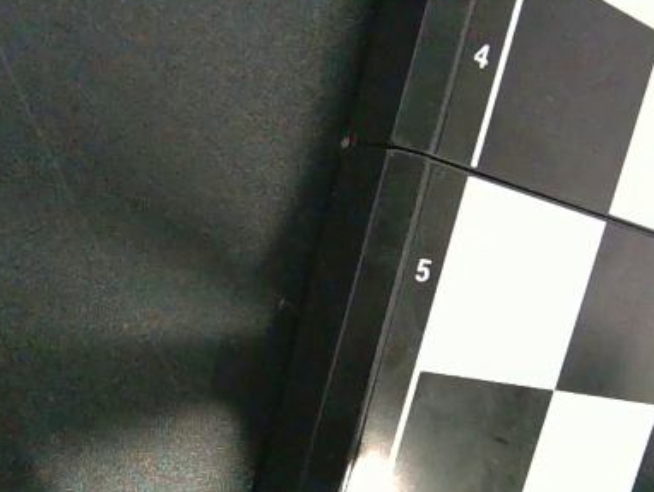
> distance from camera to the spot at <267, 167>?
The estimated depth of the spot at <267, 167> from the camera is 10.7 cm.
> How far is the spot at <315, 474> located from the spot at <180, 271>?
The distance of the spot at <315, 474> from the spot at <180, 271> is about 3.8 cm.
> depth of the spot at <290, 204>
In camera coordinates, the spot at <290, 204> has a depth of 10.9 cm.
